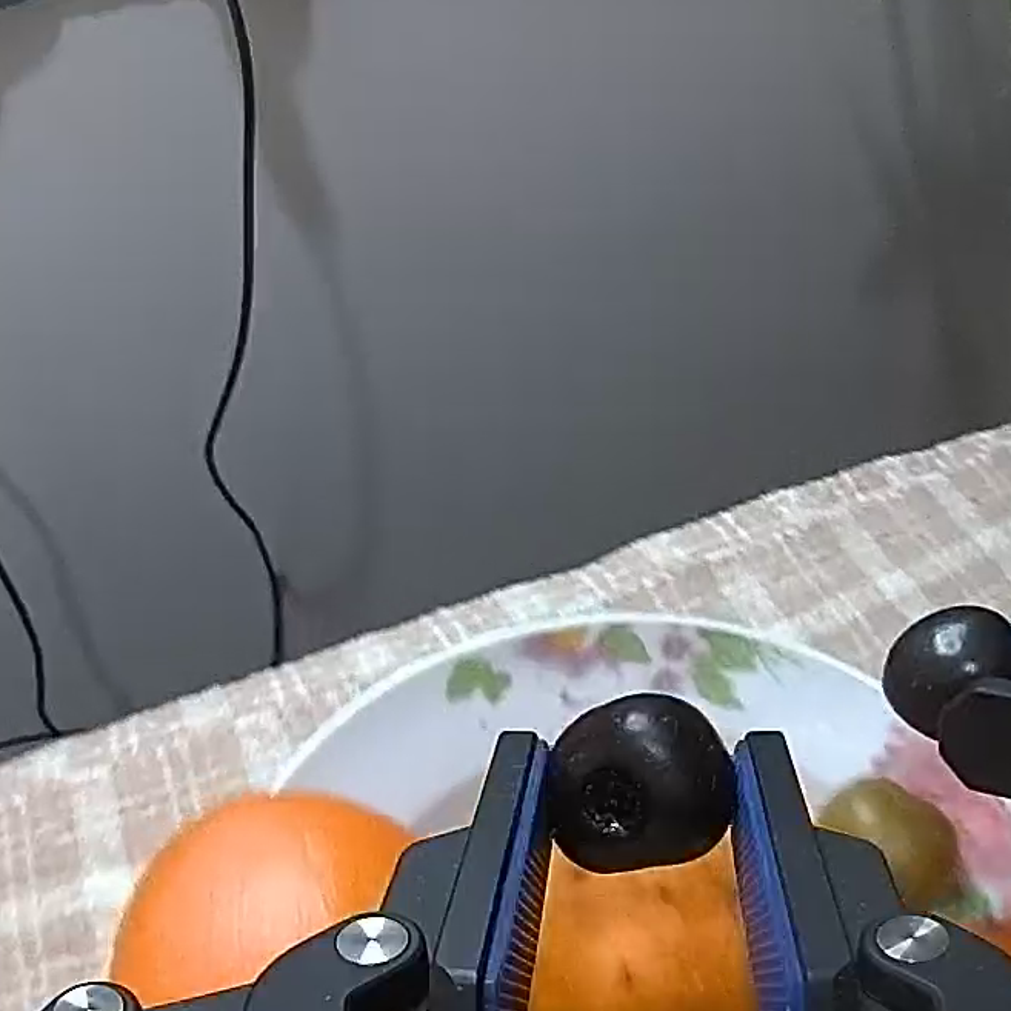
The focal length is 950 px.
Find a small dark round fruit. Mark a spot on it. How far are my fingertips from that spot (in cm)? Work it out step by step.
Where the fingertips would meet: at (640, 764), depth: about 13.1 cm
Small dark round fruit: at (639, 770), depth: about 11.0 cm
Forward = object depth - fingertip depth = 11.0 - 13.1 = -2.1 cm
Right of the fingertips: about 0.0 cm
Down from the fingertips: about -0.5 cm
Straight-line distance = sqrt(forward^2 + right^2 + down^2) = sqrt((-2.1)^2 + 0.0^2 + (-0.5)^2) = 2.2 cm
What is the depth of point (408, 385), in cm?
42.7
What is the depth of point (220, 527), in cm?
42.0
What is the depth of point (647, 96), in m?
0.384
